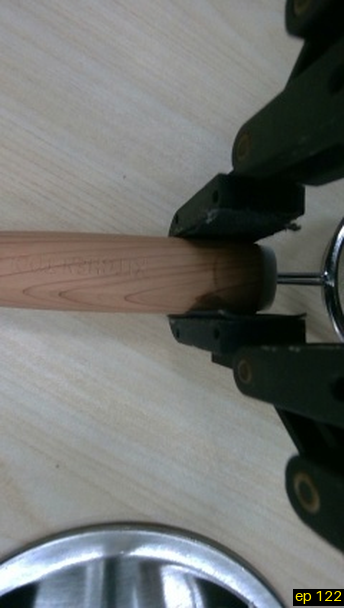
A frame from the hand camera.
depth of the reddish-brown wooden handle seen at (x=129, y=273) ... 79 millimetres
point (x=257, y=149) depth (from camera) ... 62 millimetres
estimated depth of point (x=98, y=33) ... 110 millimetres
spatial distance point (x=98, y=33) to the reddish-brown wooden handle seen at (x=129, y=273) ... 95 millimetres
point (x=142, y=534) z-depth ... 105 millimetres
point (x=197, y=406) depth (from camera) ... 111 millimetres
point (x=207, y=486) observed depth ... 111 millimetres
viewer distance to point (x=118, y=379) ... 108 millimetres
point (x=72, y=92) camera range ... 109 millimetres
